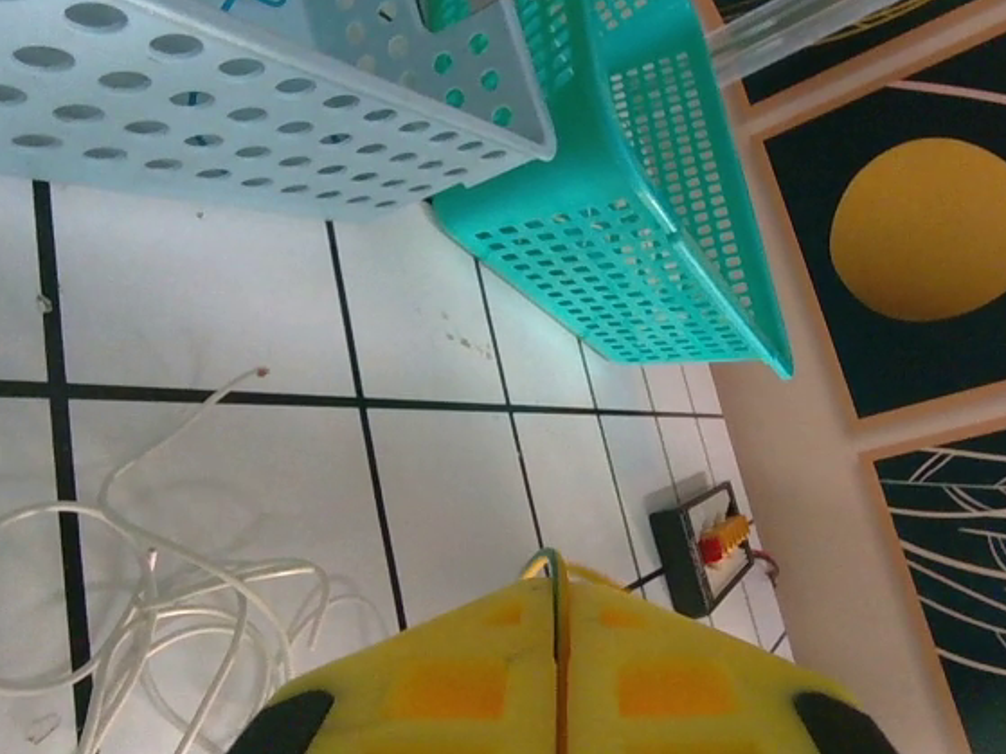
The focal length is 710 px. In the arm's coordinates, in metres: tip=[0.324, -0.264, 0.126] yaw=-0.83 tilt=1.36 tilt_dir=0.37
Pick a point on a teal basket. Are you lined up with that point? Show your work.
Teal basket: pixel (628, 236)
Going straight down, the gripper lands at: (51, 719)
Gap right in the image: about 0.111 m
Gap up in the image: about 0.201 m
Image right, in the arm's axes = (cos(yaw), sin(yaw)) = (cos(-0.83), sin(-0.83)) = (0.675, -0.738)
Image up, in the arm's axes = (-sin(yaw), cos(yaw)) = (0.738, 0.675)
Move = gap right * image right + gap up * image up = 0.111 * (0.675, -0.738) + 0.201 * (0.738, 0.675) = (0.223, 0.054) m
New position = tip + move = (0.324, -0.264) + (0.223, 0.054) = (0.547, -0.210) m
Distance to move = sqrt(0.223^2 + 0.054^2) = 0.229 m
Lined up (within 0.02 m)? 0.229 >= 0.02, so no
